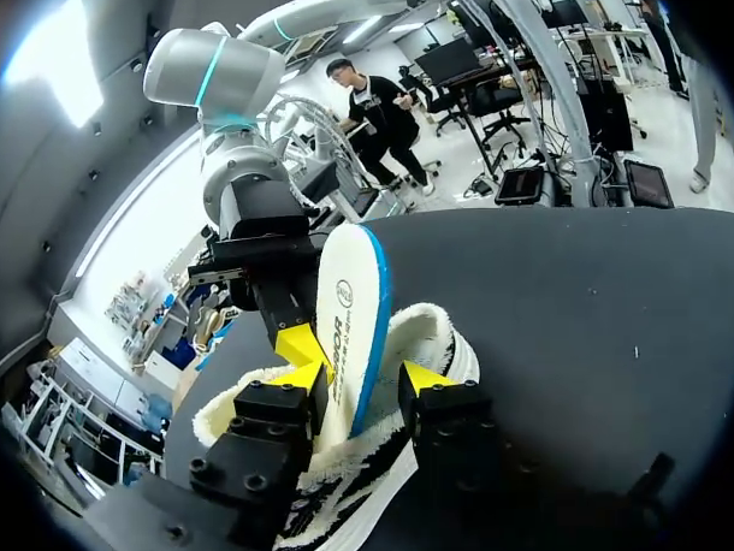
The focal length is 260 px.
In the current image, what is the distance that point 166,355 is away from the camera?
9.827 feet

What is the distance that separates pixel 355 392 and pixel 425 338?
0.230 ft

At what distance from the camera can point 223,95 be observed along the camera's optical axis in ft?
0.643

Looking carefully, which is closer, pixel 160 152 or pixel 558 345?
pixel 558 345

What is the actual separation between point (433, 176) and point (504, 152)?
732 mm

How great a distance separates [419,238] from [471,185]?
1.721 metres

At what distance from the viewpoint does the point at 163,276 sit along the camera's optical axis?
317.2cm

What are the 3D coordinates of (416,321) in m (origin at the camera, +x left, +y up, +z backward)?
(-0.032, -0.030, -0.161)

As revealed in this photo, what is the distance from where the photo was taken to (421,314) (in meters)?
0.160

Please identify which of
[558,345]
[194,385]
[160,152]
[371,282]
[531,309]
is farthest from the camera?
[160,152]

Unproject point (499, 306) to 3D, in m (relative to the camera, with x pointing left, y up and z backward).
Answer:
(-0.103, -0.024, -0.178)

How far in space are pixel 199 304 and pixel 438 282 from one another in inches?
49.51

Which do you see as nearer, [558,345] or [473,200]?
[558,345]

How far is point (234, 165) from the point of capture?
20.1 centimetres

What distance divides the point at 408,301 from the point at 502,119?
8.032ft

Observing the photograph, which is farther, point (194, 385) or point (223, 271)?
point (194, 385)

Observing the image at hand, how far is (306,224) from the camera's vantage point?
196 millimetres

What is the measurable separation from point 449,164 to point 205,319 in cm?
237.7

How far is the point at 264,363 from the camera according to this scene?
1.082 feet

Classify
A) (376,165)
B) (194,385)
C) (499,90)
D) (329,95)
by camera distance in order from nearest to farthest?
(194,385) < (499,90) < (376,165) < (329,95)

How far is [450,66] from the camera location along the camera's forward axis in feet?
3.498

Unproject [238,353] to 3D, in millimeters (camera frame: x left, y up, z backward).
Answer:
(232, -142, -406)

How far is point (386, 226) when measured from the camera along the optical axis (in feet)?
1.238
